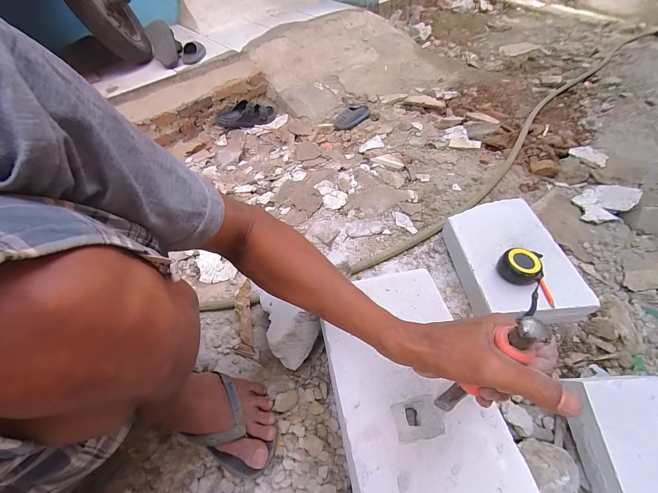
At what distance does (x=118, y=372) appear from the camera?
15.4cm

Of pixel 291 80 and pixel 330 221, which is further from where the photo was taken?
pixel 291 80

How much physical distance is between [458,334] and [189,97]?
128.0 cm

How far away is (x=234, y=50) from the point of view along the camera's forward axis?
1235 millimetres

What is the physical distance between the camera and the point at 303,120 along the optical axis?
120.6 centimetres

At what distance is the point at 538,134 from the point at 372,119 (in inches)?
24.08

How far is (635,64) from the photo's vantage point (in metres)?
1.286

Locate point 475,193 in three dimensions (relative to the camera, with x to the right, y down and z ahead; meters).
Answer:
(0.429, -0.157, 0.816)

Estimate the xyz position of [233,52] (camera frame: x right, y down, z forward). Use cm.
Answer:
(-42.0, -85.7, 122.9)

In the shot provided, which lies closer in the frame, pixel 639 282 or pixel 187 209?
pixel 187 209

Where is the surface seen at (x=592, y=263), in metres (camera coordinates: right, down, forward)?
(0.630, 0.042, 0.666)

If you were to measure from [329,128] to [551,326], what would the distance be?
100.0cm

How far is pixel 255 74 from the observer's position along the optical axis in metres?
1.181

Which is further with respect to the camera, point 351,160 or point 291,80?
point 291,80

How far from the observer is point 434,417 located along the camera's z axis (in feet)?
1.215

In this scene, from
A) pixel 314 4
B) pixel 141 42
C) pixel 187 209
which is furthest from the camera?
pixel 314 4

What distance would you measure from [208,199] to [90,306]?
153 millimetres

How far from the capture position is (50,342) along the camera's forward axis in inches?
5.05

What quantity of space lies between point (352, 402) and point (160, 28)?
154.5 centimetres

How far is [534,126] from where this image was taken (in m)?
1.042

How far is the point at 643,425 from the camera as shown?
39.8 cm

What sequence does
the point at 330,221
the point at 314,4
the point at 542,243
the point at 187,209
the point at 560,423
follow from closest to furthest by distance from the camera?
the point at 187,209 → the point at 560,423 → the point at 542,243 → the point at 330,221 → the point at 314,4

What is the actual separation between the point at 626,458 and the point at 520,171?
76.8 cm
